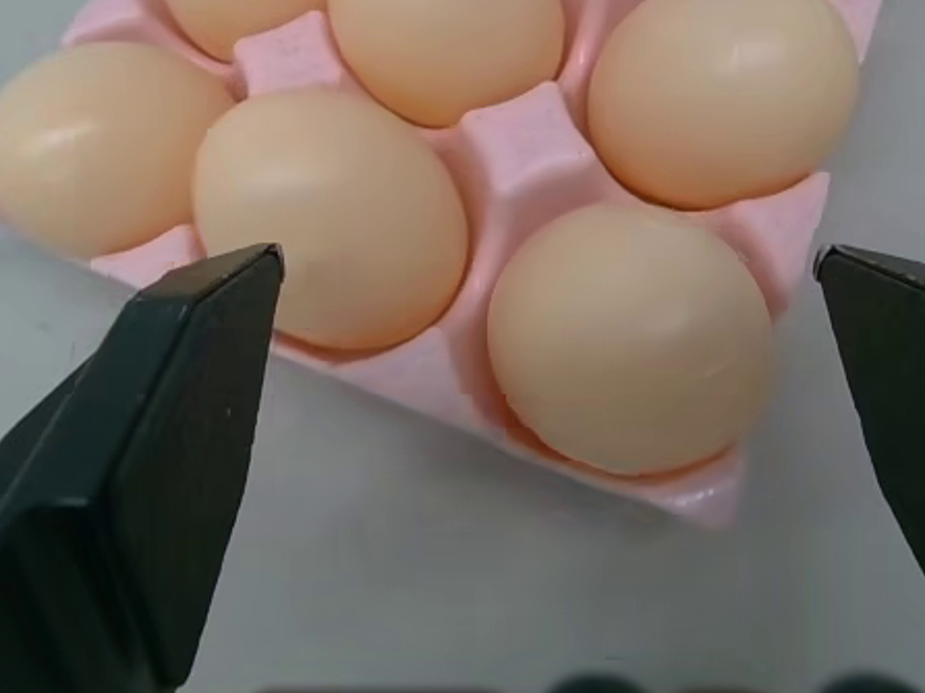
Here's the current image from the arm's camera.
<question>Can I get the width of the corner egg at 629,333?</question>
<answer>1.5 inches.</answer>
